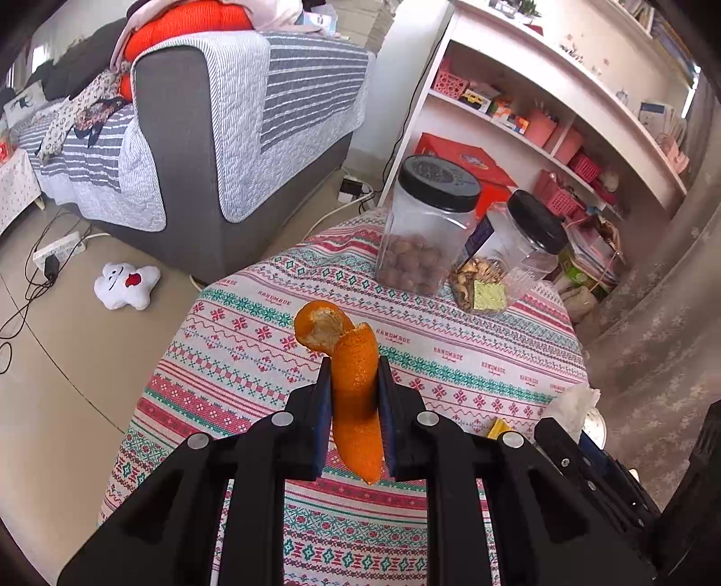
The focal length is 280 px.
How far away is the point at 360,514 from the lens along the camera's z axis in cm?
18.9

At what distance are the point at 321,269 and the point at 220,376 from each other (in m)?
0.186

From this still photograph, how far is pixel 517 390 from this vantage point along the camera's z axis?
0.309 meters

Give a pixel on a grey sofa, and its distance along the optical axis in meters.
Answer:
(182,143), 0.288 meters

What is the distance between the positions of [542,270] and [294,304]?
1.007 ft

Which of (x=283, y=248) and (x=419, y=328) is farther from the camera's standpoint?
(x=283, y=248)

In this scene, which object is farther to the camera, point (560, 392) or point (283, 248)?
point (283, 248)

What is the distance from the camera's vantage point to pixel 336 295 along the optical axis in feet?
1.104

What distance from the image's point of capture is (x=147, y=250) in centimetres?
52.9

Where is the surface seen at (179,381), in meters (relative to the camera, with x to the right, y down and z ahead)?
(-0.167, 0.079, 0.217)

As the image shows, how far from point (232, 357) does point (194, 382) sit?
0.047m

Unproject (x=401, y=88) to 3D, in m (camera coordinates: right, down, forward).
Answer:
(0.173, -0.780, 0.805)

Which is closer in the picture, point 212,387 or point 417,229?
point 212,387

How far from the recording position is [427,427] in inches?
2.81

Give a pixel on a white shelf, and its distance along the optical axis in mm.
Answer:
(497, 121), 693 mm

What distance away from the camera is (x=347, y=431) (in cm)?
10.4

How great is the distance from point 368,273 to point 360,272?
1.1 cm

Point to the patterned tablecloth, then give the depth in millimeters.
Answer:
(253, 361), 253 millimeters

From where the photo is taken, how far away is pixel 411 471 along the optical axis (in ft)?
0.209

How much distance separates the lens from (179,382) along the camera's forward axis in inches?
8.48
